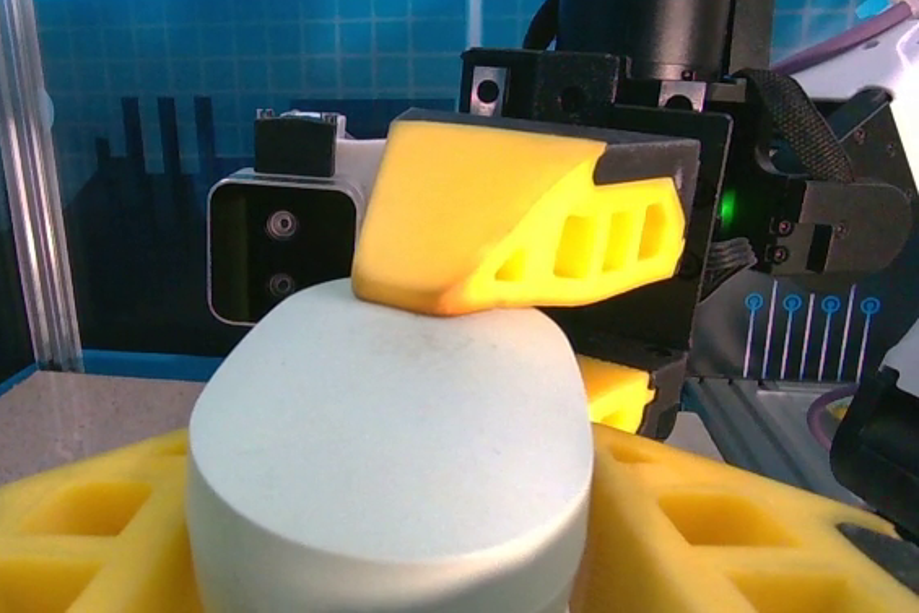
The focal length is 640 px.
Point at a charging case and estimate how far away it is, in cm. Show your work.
Position in the image: (392, 459)
Endpoints: (191, 446), (591, 446)
Span in pixels = 591 − 191 = 400 px
Physical span ≈ 3.6 cm
Depth = focal length × physical span ÷ span in pixels = 640 × 3.6 ÷ 400 = 5.8 cm
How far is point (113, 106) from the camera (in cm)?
70.2
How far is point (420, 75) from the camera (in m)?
0.65
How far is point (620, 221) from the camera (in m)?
0.10
